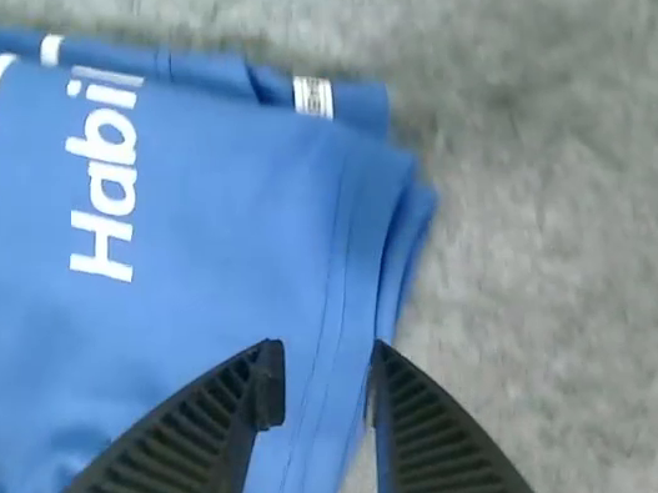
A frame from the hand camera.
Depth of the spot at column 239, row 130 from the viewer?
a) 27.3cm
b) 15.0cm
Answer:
b
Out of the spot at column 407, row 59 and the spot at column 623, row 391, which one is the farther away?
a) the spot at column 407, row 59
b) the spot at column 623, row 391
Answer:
b
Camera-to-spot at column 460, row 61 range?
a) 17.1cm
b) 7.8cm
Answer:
a
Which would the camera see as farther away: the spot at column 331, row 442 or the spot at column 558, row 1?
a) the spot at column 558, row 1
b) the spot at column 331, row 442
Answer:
b
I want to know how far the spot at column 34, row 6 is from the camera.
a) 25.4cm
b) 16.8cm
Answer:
b
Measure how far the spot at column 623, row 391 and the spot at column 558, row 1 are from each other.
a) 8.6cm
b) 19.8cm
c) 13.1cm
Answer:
c
